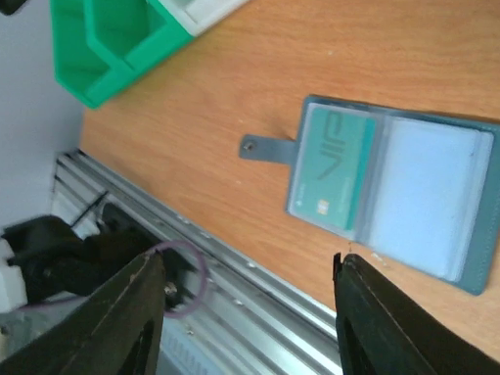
From the camera's view, to sweep the teal card seen at <338, 135> away from the gripper, do you sweep to the right? Return JSON.

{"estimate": "yes"}

Looking through the back of a transparency of this image, is the teal card seen at <338, 135> on the right or left of the small strap seen at <261, 149>? Return JSON.

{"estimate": "left"}

A person stands in front of the camera, facing it. Which of their hands, right or left, is farther from the small bifold card holder seen at <411, 184>? Return JSON.

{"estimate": "right"}

